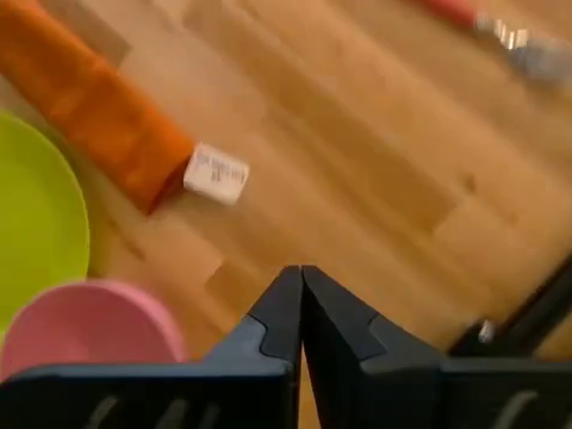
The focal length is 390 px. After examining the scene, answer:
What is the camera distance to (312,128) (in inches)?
13.20

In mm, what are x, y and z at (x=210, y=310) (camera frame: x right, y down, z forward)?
(-68, 86, 343)

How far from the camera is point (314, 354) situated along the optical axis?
0.09 meters

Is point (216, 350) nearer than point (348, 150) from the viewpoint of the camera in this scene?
Yes

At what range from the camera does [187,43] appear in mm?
347

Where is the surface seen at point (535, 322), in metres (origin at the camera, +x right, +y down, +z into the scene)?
(0.191, 0.083, 0.306)

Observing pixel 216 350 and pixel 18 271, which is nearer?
pixel 216 350

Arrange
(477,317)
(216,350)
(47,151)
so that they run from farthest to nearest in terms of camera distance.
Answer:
(47,151)
(477,317)
(216,350)

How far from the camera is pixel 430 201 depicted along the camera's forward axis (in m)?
0.33

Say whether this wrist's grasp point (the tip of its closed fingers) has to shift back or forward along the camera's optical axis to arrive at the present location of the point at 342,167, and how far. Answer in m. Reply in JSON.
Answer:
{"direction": "forward", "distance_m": 0.223}

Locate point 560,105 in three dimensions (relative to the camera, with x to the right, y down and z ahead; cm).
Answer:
(21.6, -8.6, 31.6)

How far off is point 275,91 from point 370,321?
295 mm

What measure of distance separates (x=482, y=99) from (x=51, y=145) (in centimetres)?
37.3

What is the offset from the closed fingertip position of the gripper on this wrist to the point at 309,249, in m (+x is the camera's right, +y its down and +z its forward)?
(0.015, 0.011, 0.225)

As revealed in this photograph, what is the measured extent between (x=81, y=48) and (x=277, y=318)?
0.36 metres

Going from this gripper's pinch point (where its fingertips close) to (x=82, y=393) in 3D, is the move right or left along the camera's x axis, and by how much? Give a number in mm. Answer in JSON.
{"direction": "left", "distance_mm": 24}

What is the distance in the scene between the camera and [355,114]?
0.33m

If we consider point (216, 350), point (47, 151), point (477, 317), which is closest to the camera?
point (216, 350)

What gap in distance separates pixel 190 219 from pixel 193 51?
152 mm

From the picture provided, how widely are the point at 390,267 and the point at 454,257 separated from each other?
0.05 metres

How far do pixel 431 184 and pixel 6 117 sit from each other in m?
0.38

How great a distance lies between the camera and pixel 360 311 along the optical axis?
0.256ft

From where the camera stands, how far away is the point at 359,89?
33.1cm

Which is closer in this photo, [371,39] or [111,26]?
[371,39]

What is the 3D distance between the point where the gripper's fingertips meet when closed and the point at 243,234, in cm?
23.4

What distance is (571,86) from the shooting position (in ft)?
1.03

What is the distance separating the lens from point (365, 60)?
331mm
